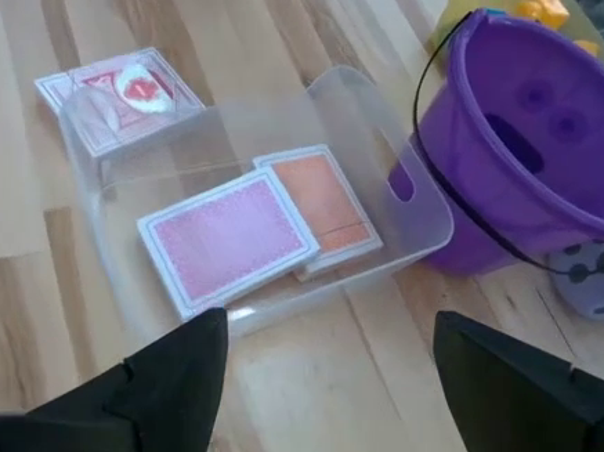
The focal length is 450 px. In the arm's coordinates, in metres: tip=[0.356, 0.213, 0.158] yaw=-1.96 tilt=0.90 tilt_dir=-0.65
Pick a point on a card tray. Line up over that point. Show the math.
Card tray: pixel (173, 169)
Where the gripper would land: (213, 422)
Offset right in the image ≈ -0.043 m
Offset up in the image ≈ 0.163 m
Image right, in the arm's axes = (cos(yaw), sin(yaw)) = (cos(-1.96), sin(-1.96)) = (-0.379, -0.925)
Image up, in the arm's axes = (-sin(yaw), cos(yaw)) = (0.925, -0.379)
Move = offset right * image right + offset up * image up = -0.043 * (-0.379, -0.925) + 0.163 * (0.925, -0.379) = (0.167, -0.022) m
New position = tip + move = (0.356, 0.213) + (0.167, -0.022) = (0.523, 0.191) m
Length of the move = sqrt(0.167^2 + (-0.022)^2) = 0.168 m
Lined up before moving (within 0.02 m)? 0.168 >= 0.02, so no
